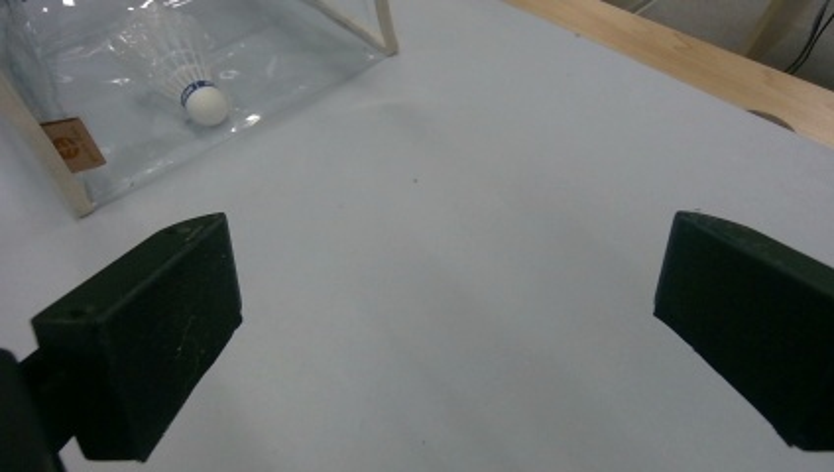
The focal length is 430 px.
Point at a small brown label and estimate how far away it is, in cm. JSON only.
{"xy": [75, 146], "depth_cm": 23.1}
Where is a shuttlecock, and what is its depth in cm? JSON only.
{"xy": [183, 73], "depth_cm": 31.8}
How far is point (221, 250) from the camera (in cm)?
8.1
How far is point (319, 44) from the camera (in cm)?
35.1
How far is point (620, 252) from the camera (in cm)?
23.3
